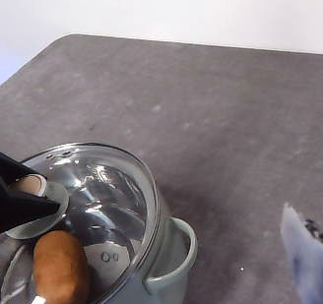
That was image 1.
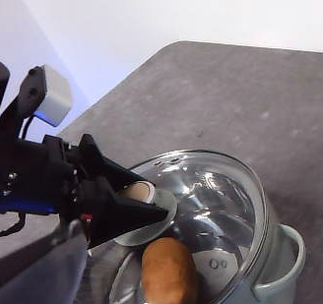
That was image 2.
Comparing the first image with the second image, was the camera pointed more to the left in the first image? No.
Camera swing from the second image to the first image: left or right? Right.
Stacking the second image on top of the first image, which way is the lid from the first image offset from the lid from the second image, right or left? Left.
